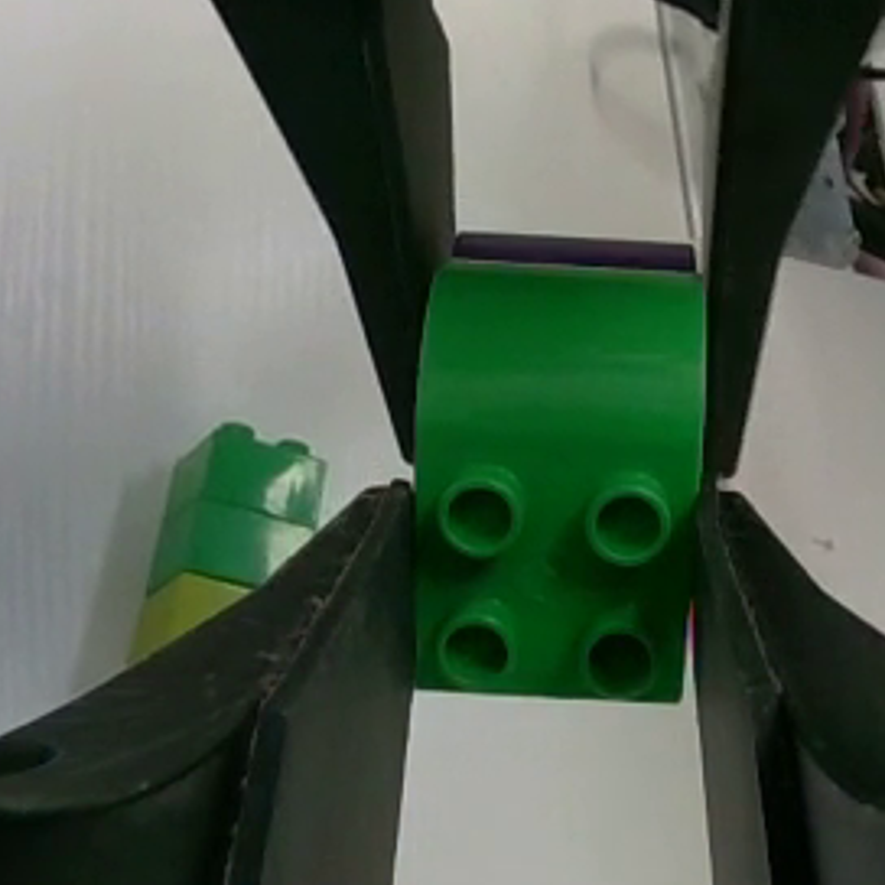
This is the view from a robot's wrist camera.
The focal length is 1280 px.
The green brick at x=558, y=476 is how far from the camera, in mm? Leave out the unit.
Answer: 141
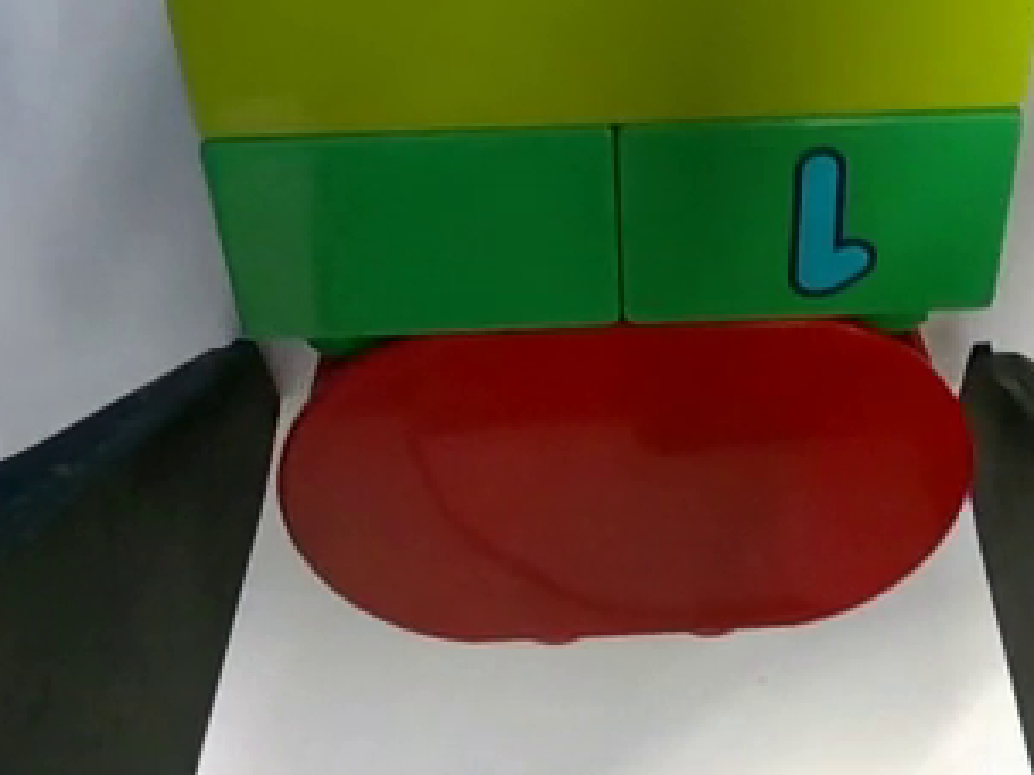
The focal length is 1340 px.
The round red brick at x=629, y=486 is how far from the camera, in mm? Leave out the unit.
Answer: 121
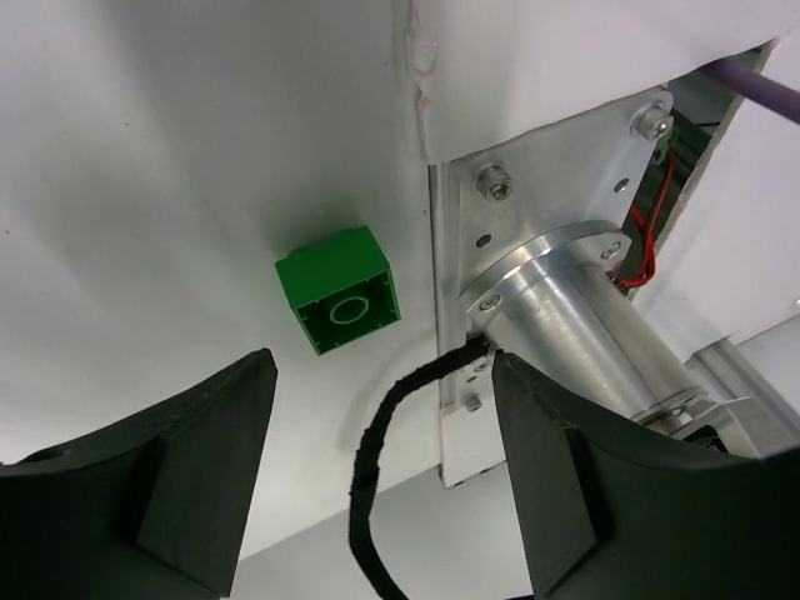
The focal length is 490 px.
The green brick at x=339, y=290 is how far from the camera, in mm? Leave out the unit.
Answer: 144
